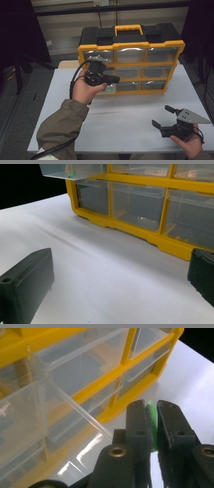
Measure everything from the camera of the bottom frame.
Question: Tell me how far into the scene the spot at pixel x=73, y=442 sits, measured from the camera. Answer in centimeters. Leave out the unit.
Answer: 30.2

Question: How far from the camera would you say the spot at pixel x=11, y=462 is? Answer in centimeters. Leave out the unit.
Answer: 19.4

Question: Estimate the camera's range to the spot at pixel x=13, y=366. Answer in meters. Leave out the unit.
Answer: 0.153

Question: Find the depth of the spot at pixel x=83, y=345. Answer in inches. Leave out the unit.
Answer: 6.3

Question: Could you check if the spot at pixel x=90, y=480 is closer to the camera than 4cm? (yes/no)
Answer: No.

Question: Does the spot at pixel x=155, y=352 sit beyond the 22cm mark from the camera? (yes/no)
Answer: Yes.

